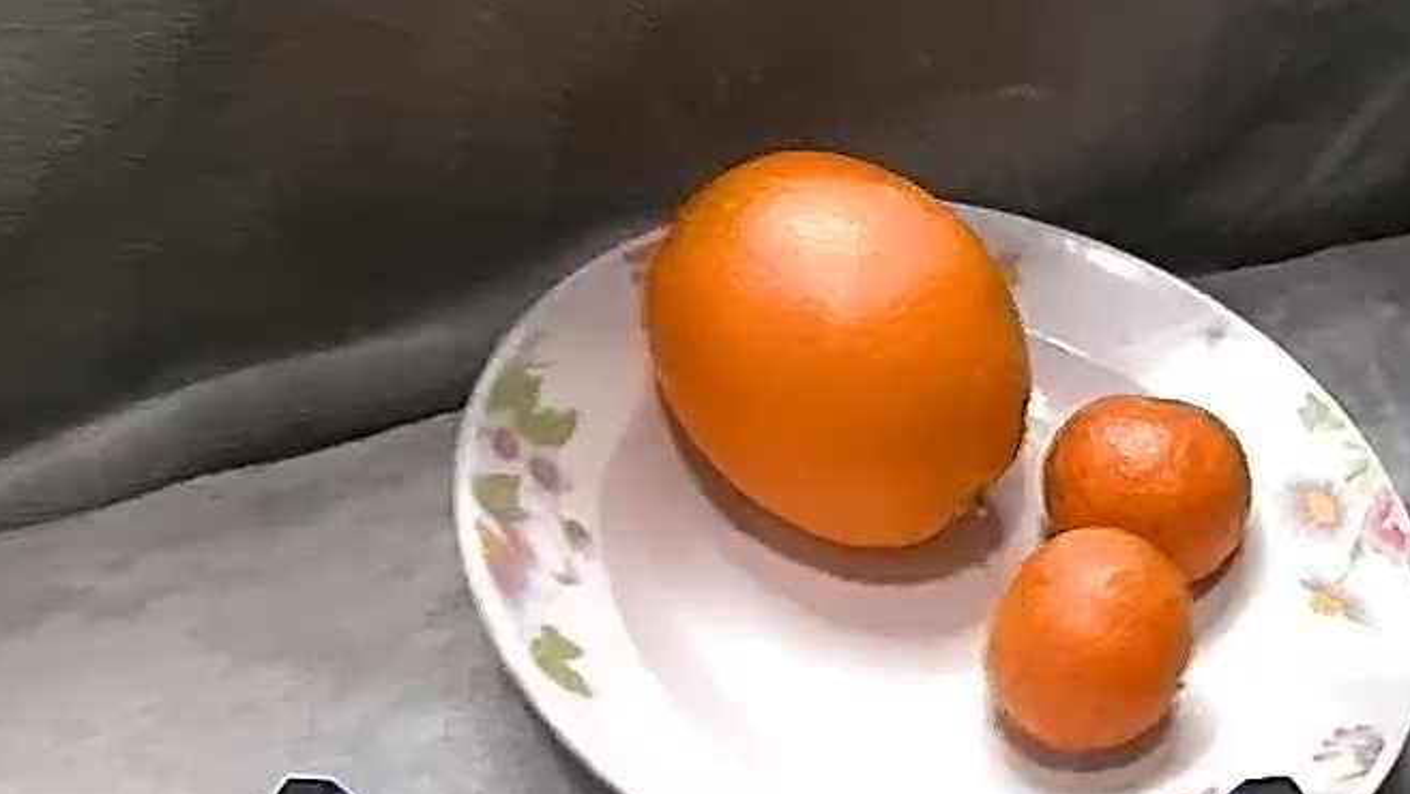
[request] Suppose the picture is rotated 270 degrees counterclockwise. Is the small orange fruit at (1095, 623) then in the bottom or top half?
[reply] bottom
[request] If a person described the small orange fruit at (1095, 623) as being to the left of the large orange at (833, 331) here, did they get it right?
[reply] no
[request] Would the small orange fruit at (1095, 623) overhang the gripper more than the large orange at (833, 331) does?
[reply] no
[request] If a printer prints this photo starting from its bottom edge, which of the large orange at (833, 331) or the small orange fruit at (1095, 623) gets printed first?
[reply] the small orange fruit
[request] If the robot must leave behind whichever item appears nearer the bottom of the photo, which of the large orange at (833, 331) or the small orange fruit at (1095, 623) does it take?
[reply] the large orange
